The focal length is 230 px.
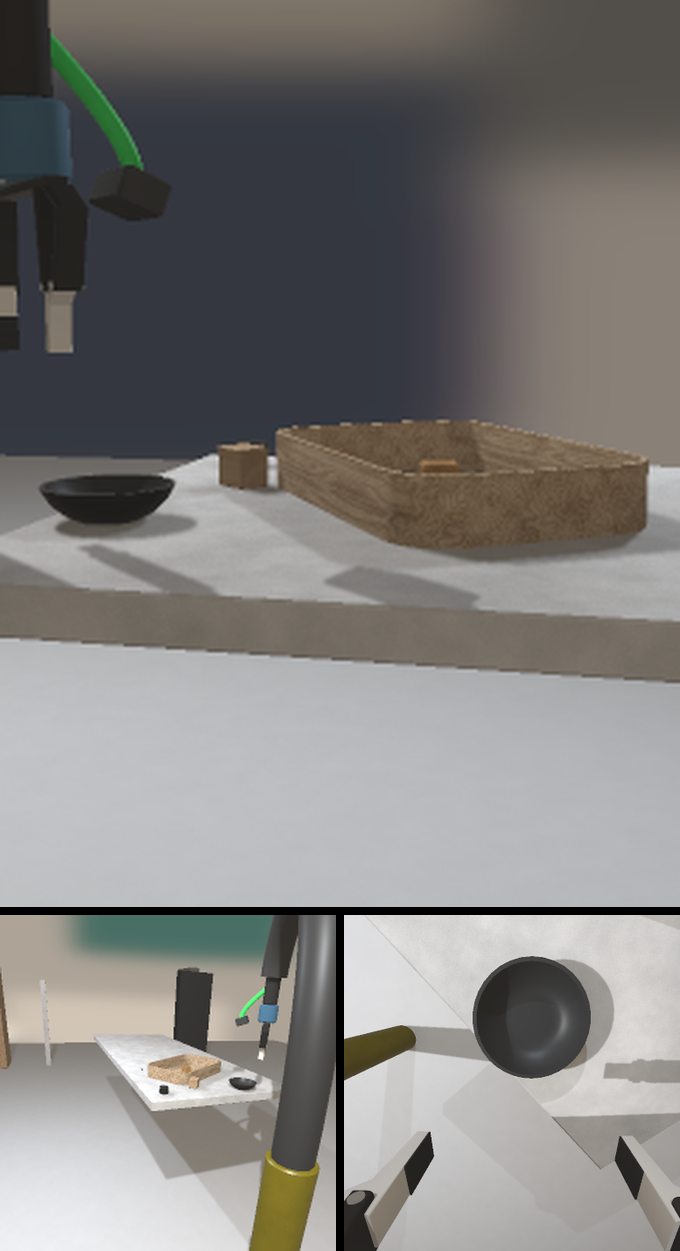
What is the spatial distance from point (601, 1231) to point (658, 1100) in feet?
4.175

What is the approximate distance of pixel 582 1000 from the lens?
173 mm

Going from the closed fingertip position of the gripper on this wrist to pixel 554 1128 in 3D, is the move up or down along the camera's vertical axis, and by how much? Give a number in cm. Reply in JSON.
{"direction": "down", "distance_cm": 16.6}

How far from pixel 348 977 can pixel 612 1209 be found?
1481 mm

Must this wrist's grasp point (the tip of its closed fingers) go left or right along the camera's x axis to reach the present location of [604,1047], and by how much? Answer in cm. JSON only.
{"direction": "right", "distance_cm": 8.1}

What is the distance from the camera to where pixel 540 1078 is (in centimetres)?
22.2

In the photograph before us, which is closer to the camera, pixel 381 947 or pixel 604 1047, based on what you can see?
pixel 604 1047

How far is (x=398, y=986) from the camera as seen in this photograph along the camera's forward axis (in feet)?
2.621

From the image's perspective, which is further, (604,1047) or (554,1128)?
(554,1128)

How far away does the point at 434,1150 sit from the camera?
1038 mm

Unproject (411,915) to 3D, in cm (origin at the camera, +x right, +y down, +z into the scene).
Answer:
(-7.6, -12.8, 18.0)

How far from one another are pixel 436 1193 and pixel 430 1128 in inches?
14.38

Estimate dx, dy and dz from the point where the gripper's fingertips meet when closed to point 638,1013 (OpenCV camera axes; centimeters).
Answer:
(10.6, -9.2, 8.5)

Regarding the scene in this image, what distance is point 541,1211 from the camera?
45.15 inches

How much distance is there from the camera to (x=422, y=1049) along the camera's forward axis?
0.874 metres

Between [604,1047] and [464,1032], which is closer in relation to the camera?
[604,1047]

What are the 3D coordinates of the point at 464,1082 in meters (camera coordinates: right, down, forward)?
(-0.186, -0.002, 0.914)

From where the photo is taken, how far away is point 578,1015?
0.184m

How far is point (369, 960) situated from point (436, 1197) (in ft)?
3.383

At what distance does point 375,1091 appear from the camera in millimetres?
948

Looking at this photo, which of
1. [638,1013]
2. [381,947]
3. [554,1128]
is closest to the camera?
[638,1013]

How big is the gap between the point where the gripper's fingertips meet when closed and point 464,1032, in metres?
0.783

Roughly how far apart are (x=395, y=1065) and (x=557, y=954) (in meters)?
0.866

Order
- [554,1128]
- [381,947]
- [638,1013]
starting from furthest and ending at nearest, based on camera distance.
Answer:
[554,1128] → [381,947] → [638,1013]

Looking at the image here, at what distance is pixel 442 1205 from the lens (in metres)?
1.158

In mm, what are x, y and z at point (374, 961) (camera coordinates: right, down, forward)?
(-446, -395, 776)

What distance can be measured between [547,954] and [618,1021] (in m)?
0.084
